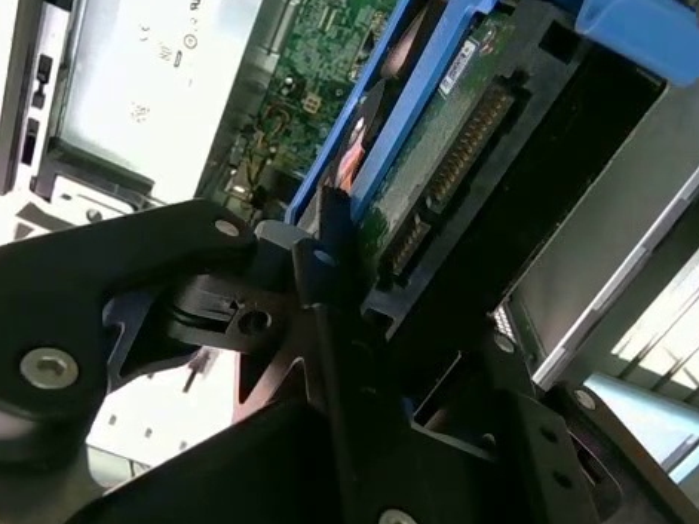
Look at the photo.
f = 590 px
(1) From the camera's point of view, is the disk at pixel column 460, row 97 or the surface at column 374, row 380 farther away?
Solution: the disk at pixel column 460, row 97
(2) How much further from the lens than the surface at column 104, row 224 is the surface at column 183, row 9?
Solution: 18.4 centimetres
(3) At what distance from the camera does the surface at column 640, row 98 appear?
Solution: 10.0 centimetres
(4) Okay, the surface at column 23, row 14 versus the surface at column 558, row 158: which one's closer to the camera?
Solution: the surface at column 558, row 158
